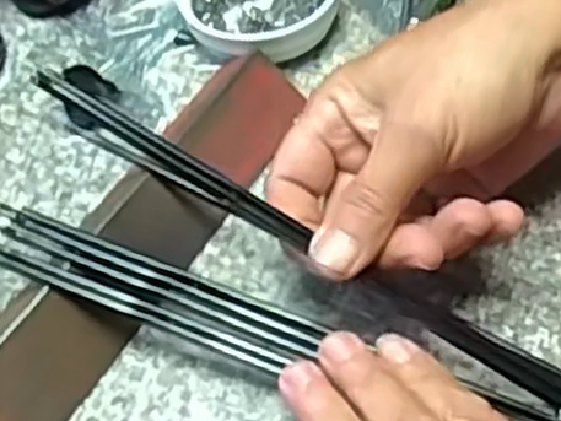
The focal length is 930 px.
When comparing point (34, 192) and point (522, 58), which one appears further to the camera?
point (34, 192)

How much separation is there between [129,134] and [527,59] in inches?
5.20

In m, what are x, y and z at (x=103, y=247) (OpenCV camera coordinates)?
(-0.062, 0.013, 0.352)

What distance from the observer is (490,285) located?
1.159 feet

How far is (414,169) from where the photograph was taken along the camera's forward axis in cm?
29.9

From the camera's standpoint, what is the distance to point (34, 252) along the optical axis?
0.356m

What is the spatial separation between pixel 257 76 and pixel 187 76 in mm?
47

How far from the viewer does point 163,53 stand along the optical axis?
0.452 m

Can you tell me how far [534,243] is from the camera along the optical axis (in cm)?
36.1

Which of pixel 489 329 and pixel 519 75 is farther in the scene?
pixel 489 329

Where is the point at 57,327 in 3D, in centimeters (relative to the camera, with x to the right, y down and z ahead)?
(-7.7, 4.1, 34.7)

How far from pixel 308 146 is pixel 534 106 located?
0.080m

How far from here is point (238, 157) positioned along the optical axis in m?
0.396

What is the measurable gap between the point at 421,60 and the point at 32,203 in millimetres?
186

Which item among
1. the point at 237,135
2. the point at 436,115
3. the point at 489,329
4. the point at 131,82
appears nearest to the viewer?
the point at 436,115

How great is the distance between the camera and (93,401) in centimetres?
35.0

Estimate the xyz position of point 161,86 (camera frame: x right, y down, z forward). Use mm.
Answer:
(-53, -57, 439)

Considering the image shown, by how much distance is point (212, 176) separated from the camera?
0.318m

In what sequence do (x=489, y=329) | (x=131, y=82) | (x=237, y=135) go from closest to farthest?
1. (x=489, y=329)
2. (x=237, y=135)
3. (x=131, y=82)

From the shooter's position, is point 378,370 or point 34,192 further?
point 34,192

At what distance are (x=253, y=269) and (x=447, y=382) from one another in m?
0.099

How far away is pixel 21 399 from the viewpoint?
338 mm
